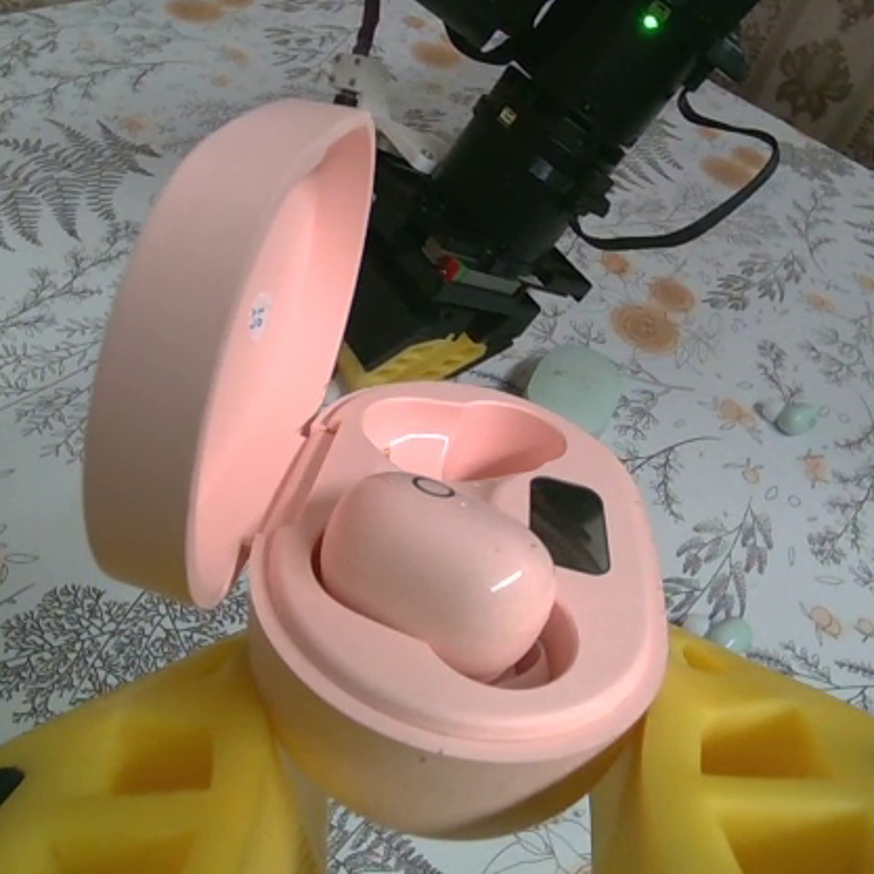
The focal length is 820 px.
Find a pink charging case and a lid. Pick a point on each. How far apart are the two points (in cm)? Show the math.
Pink charging case: pixel (219, 466), depth ≈ 8.3 cm
Lid: pixel (229, 317), depth ≈ 6.8 cm
Difference across the image ≈ 1.5 cm
Depth difference = 8.3 - 6.8 = 1.5 cm
Distance = √(difference across the image² + depth difference²) = √(1.5² + 1.5²) = 2.1 cm
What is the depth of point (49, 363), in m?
0.347
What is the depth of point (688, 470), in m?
0.386
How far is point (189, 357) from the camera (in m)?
0.068
